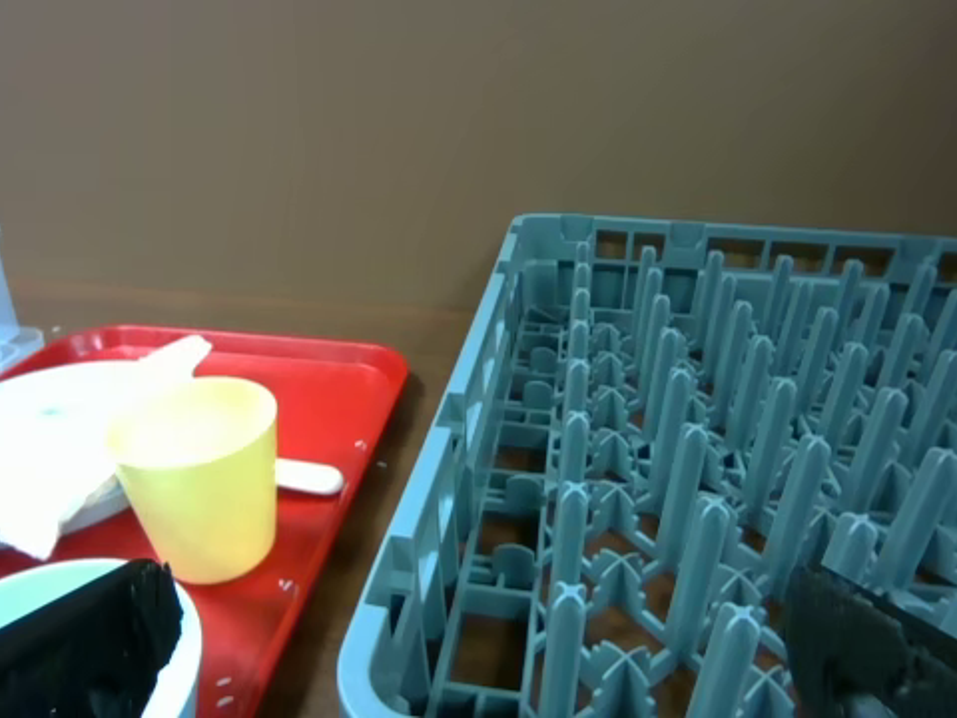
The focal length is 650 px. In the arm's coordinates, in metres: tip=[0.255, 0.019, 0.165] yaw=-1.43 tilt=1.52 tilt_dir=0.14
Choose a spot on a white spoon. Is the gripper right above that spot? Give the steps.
White spoon: pixel (308, 475)
Where the gripper would land: below the image
Gap right in the image: about -0.096 m
Gap up in the image: about 0.237 m
Image right, in the arm's axes = (cos(yaw), sin(yaw)) = (cos(-1.43), sin(-1.43)) = (0.140, -0.990)
Image up, in the arm's axes = (-sin(yaw), cos(yaw)) = (0.990, 0.140)
Move = gap right * image right + gap up * image up = -0.096 * (0.140, -0.990) + 0.237 * (0.990, 0.140) = (0.221, 0.128) m
Target = tip + move = (0.255, 0.019) + (0.221, 0.128) = (0.476, 0.147) m
Distance to move = sqrt(0.221^2 + 0.128^2) = 0.255 m
Lined up (within 0.02 m)? 0.255 >= 0.02, so no
